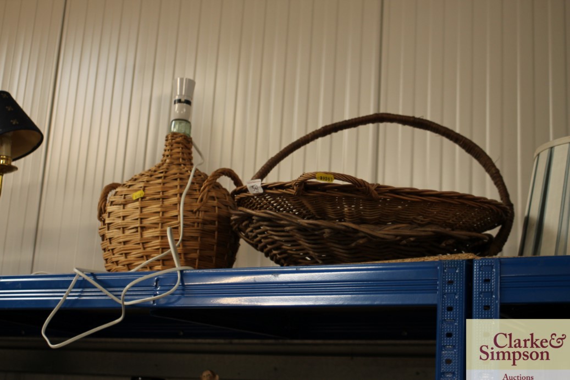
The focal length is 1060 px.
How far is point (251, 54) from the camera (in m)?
2.544
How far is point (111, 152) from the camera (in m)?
2.656
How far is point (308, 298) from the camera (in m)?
1.673
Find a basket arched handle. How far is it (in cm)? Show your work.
Pixel: (414, 124)
Edges: (291, 142), (505, 186)
Apparent size = √((505 − 291)² + (186 − 142)²) = 218 px
Real size ≈ 42.4 cm
Depth = focal length × real size / apparent size = 1060 × 42.4 / 218 = 206.2 cm
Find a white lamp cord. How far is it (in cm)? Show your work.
Pixel: (134, 282)
Edges: (51, 347), (202, 162)
Apparent size = √((202 − 51)² + (347 − 162)²) = 239 px
Real size ≈ 41.2 cm
Depth = focal length × real size / apparent size = 1060 × 41.2 / 239 = 182.7 cm
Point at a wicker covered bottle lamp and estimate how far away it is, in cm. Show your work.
Pixel: (161, 207)
Edges: (149, 270), (194, 81)
Apparent size = √((194 − 149)² + (270 − 81)²) = 194 px
Real size ≈ 38.7 cm
Depth = focal length × real size / apparent size = 1060 × 38.7 / 194 = 211.5 cm
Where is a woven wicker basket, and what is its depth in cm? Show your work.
Pixel: (369, 211)
Edges: (232, 216), (512, 209)
Apparent size = √((512 − 232)² + (216 − 209)²) = 280 px
Real size ≈ 47.9 cm
Depth = focal length × real size / apparent size = 1060 × 47.9 / 280 = 181.3 cm
